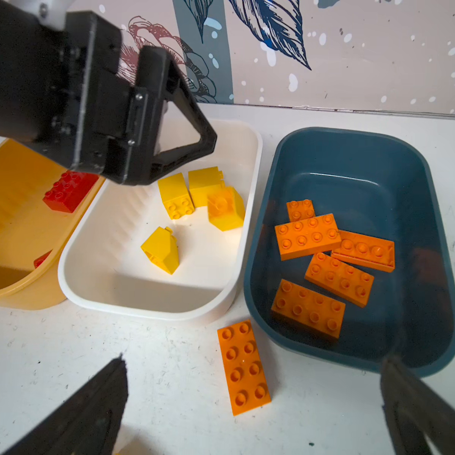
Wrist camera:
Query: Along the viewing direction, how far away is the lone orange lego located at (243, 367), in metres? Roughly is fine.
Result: 0.22 m
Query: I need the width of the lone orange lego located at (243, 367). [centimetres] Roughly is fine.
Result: 3 cm
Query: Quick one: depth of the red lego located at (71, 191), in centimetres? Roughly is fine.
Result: 33 cm
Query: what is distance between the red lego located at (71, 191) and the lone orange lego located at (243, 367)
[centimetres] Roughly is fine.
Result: 30 cm
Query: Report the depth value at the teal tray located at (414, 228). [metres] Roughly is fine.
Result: 0.27 m
